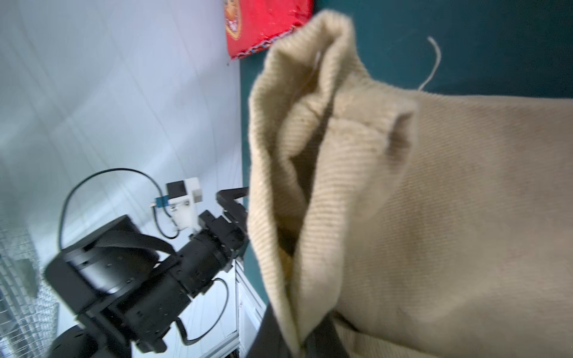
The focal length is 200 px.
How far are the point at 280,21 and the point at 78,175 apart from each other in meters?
0.380

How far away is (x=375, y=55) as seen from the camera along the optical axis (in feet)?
0.654

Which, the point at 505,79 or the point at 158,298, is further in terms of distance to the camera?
the point at 158,298

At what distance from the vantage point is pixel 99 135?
320 mm

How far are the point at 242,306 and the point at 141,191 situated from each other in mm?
396

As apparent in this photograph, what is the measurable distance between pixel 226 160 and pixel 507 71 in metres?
0.447

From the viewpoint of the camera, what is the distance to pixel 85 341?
0.173m

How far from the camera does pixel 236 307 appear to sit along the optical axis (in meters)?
0.608

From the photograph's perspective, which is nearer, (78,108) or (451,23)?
(451,23)

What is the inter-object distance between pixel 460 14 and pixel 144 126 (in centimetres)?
43.3

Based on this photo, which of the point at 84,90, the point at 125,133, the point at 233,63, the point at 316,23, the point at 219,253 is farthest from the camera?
the point at 233,63

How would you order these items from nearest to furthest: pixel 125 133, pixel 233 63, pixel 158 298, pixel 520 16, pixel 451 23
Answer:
pixel 520 16, pixel 451 23, pixel 158 298, pixel 125 133, pixel 233 63

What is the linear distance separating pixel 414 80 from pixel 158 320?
0.327 meters

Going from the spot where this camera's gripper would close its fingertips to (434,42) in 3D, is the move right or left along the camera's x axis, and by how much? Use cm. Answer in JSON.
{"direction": "right", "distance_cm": 12.0}

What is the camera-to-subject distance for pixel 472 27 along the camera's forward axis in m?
0.146

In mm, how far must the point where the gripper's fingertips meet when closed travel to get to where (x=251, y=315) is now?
529

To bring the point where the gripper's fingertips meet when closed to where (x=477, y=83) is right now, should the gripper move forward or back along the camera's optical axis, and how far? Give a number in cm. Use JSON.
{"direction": "forward", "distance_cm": 5.3}

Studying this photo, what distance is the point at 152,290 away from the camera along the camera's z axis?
205 mm

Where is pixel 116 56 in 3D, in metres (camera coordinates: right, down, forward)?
(-0.260, -0.171, 0.305)

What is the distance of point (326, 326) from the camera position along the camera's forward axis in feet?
0.212

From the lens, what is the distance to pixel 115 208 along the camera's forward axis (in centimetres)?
37.0

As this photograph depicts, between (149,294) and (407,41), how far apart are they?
1.095 ft

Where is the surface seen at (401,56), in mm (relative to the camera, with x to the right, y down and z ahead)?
(104, -103, 183)

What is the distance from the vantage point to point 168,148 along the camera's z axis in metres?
0.387

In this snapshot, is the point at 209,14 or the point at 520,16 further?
the point at 209,14

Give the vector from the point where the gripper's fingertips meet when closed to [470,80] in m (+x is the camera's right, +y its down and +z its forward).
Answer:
(0.137, -0.119, 0.055)

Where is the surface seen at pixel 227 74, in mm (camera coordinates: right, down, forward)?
(-123, -198, 412)
